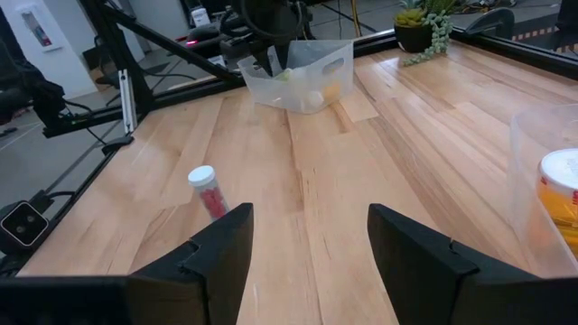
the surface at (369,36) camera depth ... 71.9 cm.
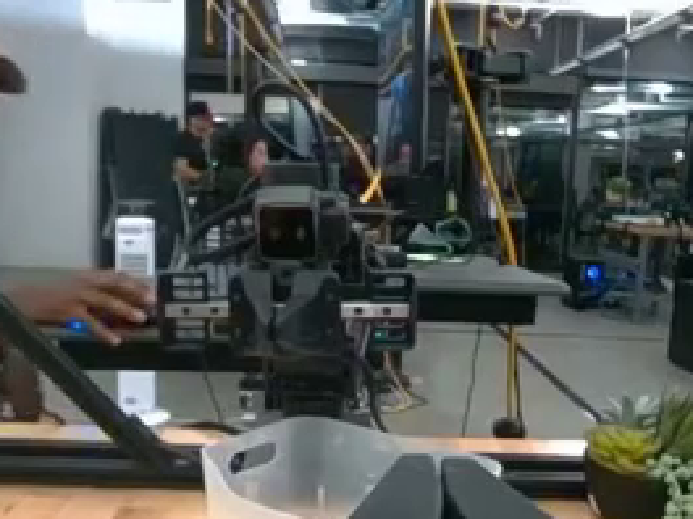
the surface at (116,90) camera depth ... 560.6 cm.
